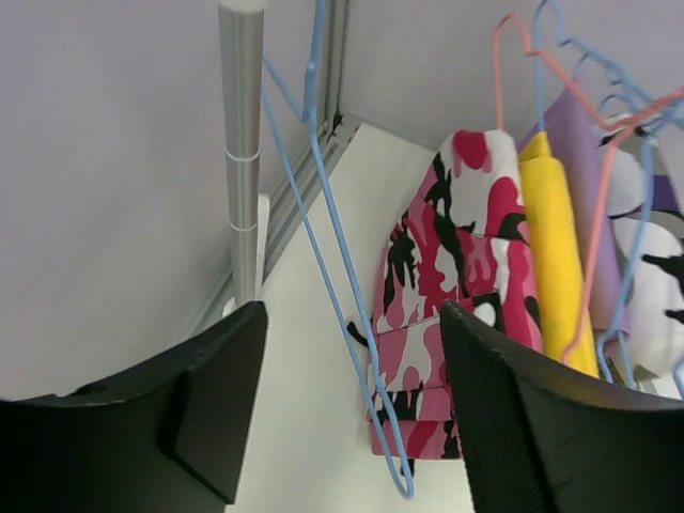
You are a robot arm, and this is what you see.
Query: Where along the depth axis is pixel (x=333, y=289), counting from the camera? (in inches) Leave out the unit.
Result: 23.0
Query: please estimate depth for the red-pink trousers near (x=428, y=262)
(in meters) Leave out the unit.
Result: 0.472
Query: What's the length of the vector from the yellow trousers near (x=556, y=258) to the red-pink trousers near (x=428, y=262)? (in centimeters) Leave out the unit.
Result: 15.0
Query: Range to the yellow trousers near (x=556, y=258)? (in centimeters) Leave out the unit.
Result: 34.8
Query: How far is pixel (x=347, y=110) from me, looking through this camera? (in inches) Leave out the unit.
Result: 29.2
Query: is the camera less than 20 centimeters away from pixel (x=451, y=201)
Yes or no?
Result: no
